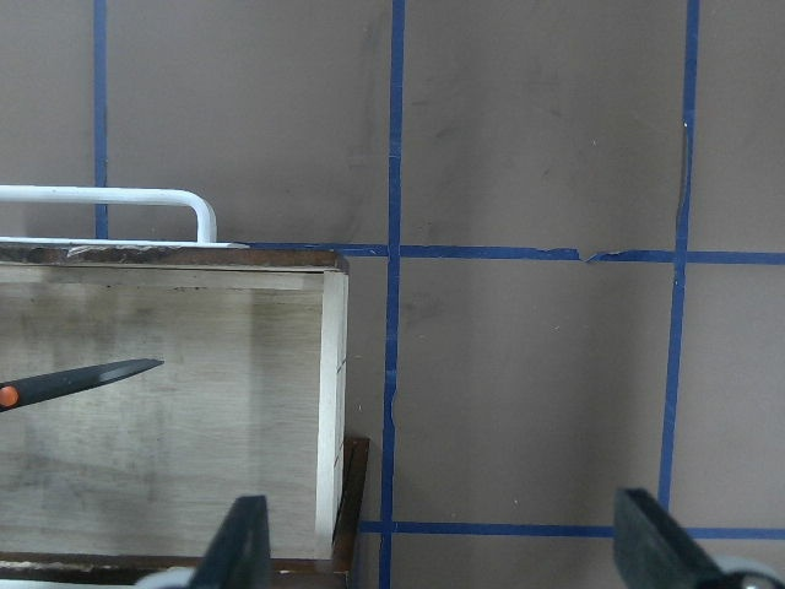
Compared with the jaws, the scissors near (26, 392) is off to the left.
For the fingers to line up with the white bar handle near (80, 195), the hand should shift 18.8 centimetres to the left.
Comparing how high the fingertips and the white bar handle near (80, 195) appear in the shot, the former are lower.
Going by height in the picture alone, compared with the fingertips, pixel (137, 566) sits lower.
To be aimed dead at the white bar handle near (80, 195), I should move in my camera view up.
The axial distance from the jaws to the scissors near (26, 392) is 13.2 centimetres.
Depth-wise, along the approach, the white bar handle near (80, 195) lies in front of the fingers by 16.6 centimetres.
